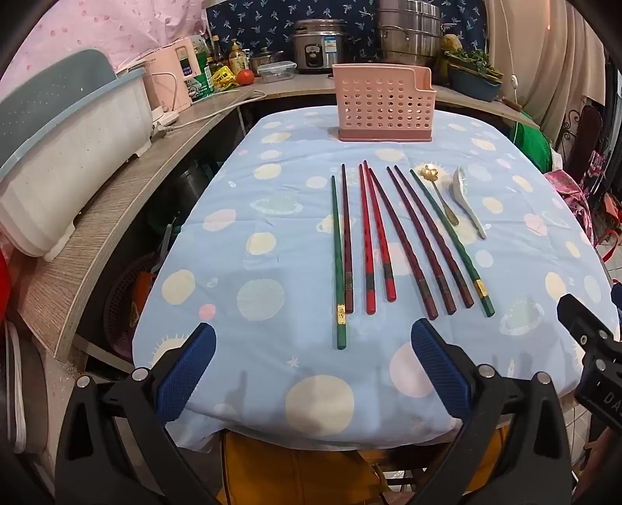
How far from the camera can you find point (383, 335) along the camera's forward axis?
0.188m

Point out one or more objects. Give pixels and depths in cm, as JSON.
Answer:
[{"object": "table", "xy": [233, 392], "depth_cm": 16.8}]

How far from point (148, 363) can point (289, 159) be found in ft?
1.191

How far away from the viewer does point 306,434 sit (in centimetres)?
14.7

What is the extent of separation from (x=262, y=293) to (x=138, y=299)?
331mm

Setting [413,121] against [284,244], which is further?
[413,121]

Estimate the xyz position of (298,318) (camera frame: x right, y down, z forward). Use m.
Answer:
(-0.012, 0.059, 0.207)

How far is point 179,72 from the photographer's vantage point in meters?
0.499

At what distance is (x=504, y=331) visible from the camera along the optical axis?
0.164 meters

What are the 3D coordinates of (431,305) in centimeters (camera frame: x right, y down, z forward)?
(10.7, 4.8, 19.2)

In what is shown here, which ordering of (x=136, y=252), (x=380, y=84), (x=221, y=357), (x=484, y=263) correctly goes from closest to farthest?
(x=221, y=357) → (x=484, y=263) → (x=380, y=84) → (x=136, y=252)

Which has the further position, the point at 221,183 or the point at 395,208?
the point at 221,183

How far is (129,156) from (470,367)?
551 millimetres

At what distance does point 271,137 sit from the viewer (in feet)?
1.525

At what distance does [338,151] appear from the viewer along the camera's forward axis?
38.7cm

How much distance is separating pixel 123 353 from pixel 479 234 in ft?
2.210

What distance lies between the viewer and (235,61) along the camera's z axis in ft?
2.623

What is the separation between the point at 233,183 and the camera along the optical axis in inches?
14.10
